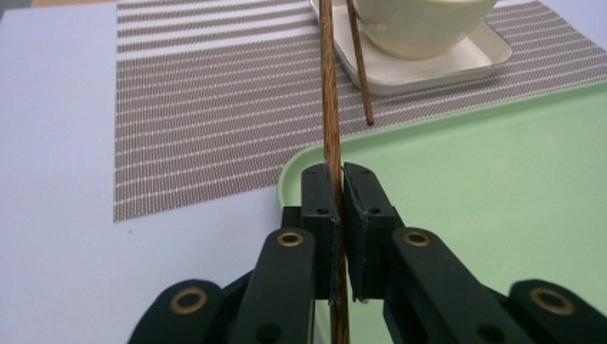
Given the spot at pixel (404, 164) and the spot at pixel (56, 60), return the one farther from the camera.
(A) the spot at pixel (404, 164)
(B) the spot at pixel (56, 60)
B
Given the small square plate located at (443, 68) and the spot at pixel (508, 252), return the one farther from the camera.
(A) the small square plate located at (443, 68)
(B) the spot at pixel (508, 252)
A
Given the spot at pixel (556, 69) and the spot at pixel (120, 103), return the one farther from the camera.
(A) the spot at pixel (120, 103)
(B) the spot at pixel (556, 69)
B
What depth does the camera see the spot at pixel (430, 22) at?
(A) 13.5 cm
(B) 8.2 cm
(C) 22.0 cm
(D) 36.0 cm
C
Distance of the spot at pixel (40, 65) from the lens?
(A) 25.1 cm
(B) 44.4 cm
A
